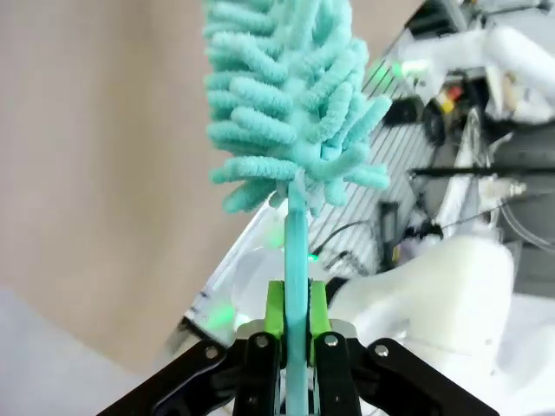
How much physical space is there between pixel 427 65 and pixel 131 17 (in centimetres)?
83.1

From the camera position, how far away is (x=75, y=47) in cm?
23.1

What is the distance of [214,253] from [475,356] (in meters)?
0.314

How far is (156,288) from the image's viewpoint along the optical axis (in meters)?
0.307

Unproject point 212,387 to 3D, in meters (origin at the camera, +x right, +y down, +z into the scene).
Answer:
(-0.024, 0.054, 0.093)

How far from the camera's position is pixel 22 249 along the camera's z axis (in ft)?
0.701

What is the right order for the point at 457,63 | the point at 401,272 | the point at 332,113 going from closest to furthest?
the point at 332,113, the point at 401,272, the point at 457,63

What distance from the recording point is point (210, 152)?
34.8 cm

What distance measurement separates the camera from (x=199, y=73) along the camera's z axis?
332 mm

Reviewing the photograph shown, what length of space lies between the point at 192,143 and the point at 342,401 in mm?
315

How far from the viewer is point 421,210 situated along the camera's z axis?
2.931 feet

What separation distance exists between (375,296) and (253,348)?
305 mm

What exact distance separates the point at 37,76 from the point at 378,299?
45.3 cm

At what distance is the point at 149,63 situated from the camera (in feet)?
0.952

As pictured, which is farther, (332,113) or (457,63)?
(457,63)

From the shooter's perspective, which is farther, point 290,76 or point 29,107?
point 29,107

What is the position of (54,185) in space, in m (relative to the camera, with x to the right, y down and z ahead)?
(-0.212, -0.036, 0.234)

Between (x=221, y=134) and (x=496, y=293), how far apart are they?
1.105 ft

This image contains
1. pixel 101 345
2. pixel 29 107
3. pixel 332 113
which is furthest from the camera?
pixel 101 345

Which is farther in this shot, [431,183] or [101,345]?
[431,183]

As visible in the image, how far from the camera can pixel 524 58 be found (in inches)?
21.83

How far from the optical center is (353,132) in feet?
0.399

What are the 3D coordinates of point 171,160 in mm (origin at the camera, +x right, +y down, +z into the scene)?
(-121, -68, 316)
